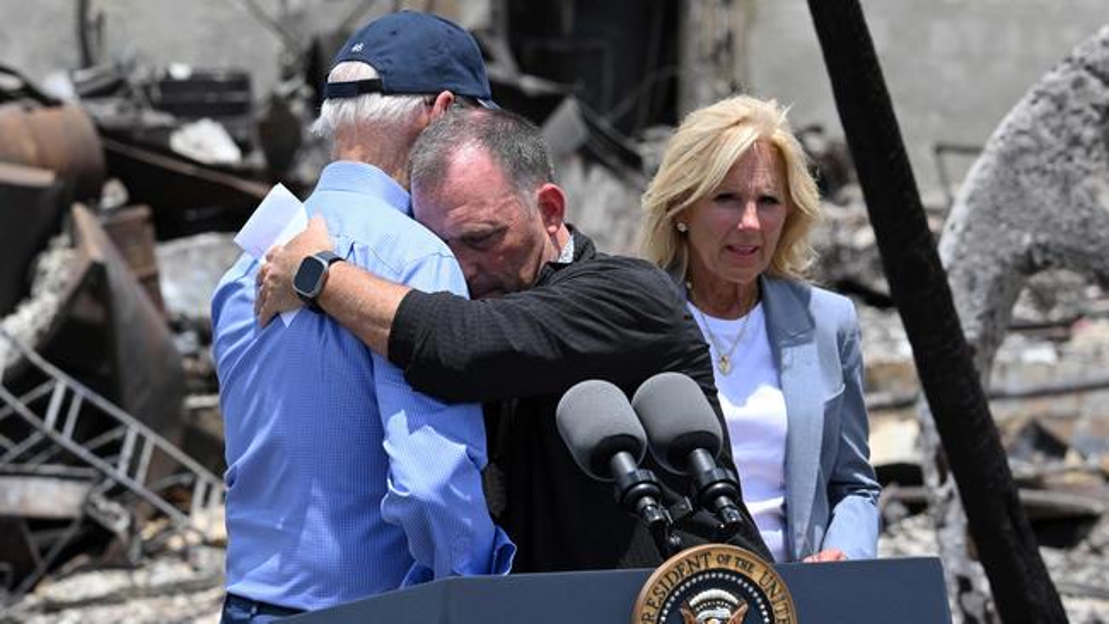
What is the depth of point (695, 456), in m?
5.699
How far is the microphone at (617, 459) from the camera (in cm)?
562.5
